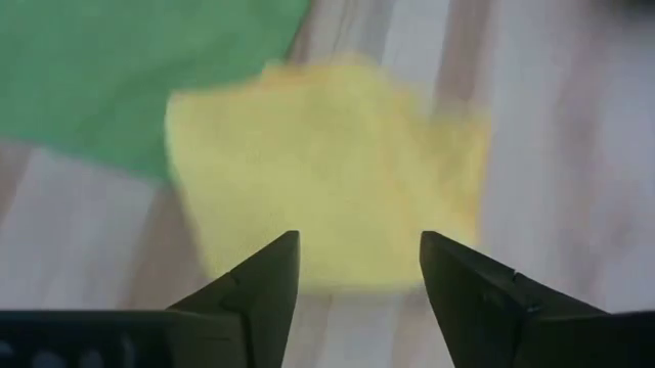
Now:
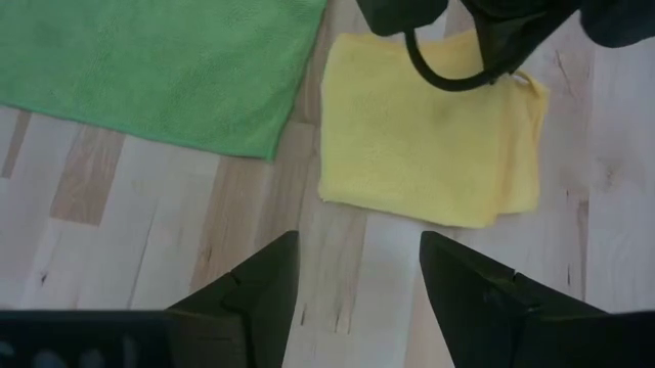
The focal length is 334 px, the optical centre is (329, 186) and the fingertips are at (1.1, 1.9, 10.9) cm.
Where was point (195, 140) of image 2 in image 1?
[126, 161]
